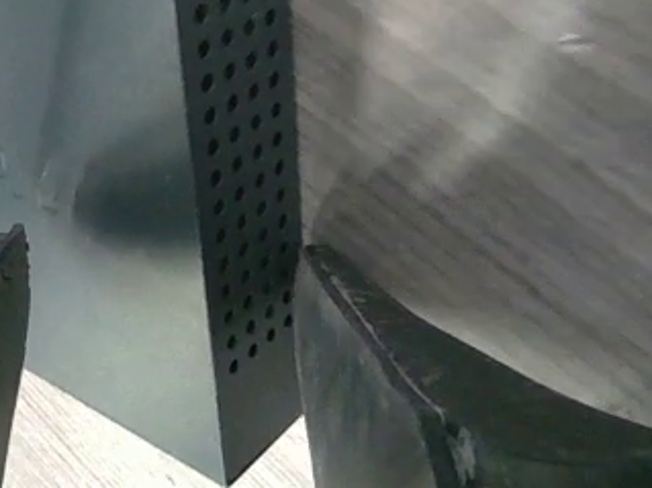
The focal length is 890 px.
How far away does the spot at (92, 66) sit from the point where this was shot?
12 cm
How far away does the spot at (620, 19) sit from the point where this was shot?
11 cm
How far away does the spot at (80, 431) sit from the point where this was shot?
24 cm
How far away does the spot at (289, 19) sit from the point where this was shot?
13 cm
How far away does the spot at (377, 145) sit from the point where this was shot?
14 cm
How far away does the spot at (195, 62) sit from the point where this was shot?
12 cm
